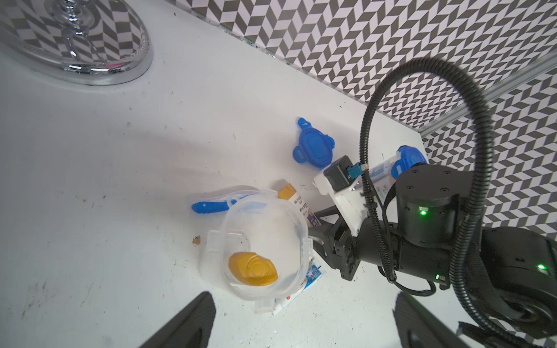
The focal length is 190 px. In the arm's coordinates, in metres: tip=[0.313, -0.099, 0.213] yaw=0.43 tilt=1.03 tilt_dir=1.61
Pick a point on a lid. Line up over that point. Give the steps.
Lid: pixel (314, 150)
Spot straight below the gripper: (210, 289)
Error right in the image ~ 0.163 m
Error up in the image ~ 0.248 m
Image right, in the arm's axes = (cos(yaw), sin(yaw)) = (cos(0.43), sin(0.43)) = (0.909, 0.417)
Image up, in the arm's axes = (-sin(yaw), cos(yaw)) = (-0.417, 0.909)
Move = error right * image right + error up * image up = 0.163 * (0.909, 0.417) + 0.248 * (-0.417, 0.909) = (0.045, 0.293) m
Goal = tip + move = (0.313, -0.099) + (0.045, 0.293) = (0.358, 0.194) m
Length of the move = sqrt(0.045**2 + 0.293**2) = 0.296 m
Already lined up (within 0.02 m)? 0.296 >= 0.02, so no
